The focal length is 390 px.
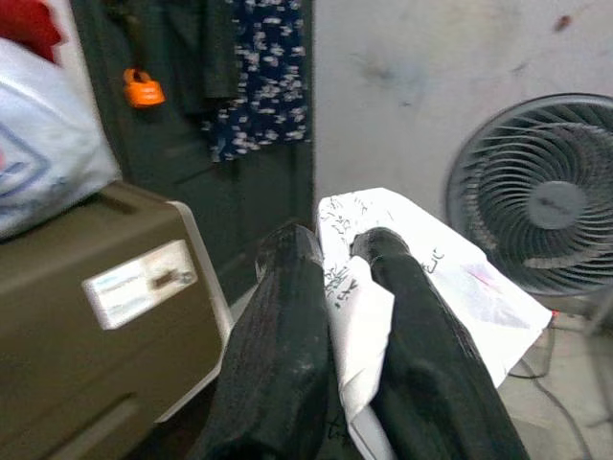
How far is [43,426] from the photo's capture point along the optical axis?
1.062 ft

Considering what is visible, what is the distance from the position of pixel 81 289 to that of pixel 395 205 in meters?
0.327

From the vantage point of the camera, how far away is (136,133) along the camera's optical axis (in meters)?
0.900

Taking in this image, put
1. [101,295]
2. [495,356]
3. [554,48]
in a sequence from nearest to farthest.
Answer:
[495,356]
[101,295]
[554,48]

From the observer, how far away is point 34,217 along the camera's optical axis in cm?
40.9

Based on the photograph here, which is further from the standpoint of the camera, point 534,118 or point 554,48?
point 554,48

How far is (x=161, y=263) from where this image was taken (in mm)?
403

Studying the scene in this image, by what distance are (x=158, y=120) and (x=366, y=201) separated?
943 mm

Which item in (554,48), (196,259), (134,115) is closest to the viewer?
(196,259)

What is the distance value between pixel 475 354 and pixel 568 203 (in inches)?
21.04

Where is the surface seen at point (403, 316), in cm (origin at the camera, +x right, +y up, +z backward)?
(1.6, -1.5, -6.2)

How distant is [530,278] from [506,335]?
1.784 feet

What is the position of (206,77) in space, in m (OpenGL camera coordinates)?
(-0.226, 0.343, -0.899)

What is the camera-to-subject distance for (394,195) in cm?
11.8

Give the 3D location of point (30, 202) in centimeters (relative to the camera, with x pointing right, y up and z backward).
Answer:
(-27.7, 2.3, -39.3)

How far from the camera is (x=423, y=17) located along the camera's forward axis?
3.961ft

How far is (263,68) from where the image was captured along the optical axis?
1154 millimetres

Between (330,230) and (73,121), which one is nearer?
(330,230)

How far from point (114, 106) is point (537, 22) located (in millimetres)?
1116

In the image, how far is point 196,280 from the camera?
436mm

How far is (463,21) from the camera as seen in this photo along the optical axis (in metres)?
1.156

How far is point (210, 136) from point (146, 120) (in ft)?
0.631

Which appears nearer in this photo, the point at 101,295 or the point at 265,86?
the point at 101,295
